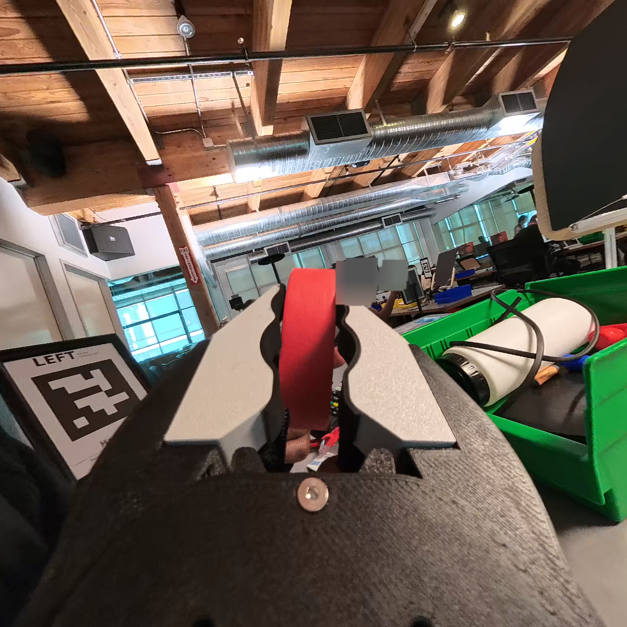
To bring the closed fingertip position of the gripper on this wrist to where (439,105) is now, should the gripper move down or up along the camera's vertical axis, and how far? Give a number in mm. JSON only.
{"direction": "up", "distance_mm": 2741}

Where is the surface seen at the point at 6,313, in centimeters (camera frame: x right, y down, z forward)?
(-247.5, 0.1, 212.2)

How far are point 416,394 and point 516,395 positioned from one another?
266 millimetres

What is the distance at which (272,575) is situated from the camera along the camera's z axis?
0.135 feet

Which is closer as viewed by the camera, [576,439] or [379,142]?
[576,439]

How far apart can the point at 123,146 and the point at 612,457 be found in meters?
3.97

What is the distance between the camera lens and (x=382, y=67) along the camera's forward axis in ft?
8.67

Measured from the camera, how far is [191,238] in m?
3.97

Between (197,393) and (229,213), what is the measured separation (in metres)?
5.37

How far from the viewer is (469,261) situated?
4.75 meters

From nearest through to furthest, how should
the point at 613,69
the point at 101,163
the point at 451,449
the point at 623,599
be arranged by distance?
the point at 451,449, the point at 623,599, the point at 613,69, the point at 101,163

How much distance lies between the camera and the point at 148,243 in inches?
157.87

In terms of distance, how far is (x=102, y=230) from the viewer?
3660 mm

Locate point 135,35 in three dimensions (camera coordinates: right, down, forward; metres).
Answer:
(-1.342, -2.096, 1.985)

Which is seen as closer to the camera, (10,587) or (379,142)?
(10,587)

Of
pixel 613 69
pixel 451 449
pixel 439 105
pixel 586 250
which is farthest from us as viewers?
pixel 439 105

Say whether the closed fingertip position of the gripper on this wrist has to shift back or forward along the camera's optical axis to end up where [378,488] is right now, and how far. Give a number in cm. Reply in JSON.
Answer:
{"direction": "back", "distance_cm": 10.1}

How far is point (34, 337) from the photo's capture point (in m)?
2.33

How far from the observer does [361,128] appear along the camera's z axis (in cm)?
277.0

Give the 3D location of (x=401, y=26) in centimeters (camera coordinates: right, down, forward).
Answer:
(78.0, -253.4, 232.3)

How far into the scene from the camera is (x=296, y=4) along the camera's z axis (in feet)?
6.89

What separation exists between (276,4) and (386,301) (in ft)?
7.39

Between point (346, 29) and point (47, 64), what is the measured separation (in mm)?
2373

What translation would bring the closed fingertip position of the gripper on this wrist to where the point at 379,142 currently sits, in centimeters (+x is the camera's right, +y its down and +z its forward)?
(76.6, -195.4, 287.0)

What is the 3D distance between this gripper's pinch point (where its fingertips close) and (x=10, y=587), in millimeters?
295

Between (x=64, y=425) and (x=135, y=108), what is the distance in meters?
2.85

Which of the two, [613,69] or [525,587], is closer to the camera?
[525,587]
